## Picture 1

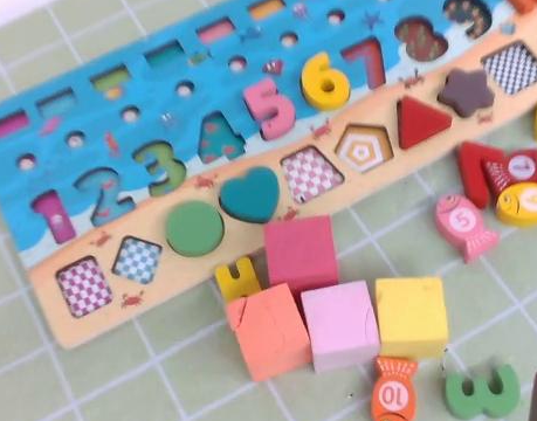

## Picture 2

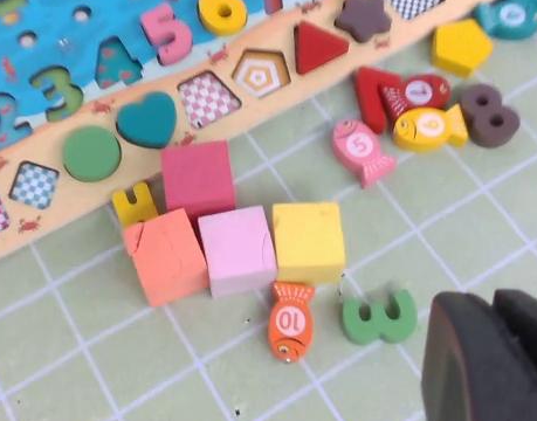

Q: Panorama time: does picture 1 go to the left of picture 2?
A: Yes
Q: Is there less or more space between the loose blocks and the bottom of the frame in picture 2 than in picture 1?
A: More
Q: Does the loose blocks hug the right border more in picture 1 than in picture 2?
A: Yes
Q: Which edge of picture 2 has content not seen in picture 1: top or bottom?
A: Bottom
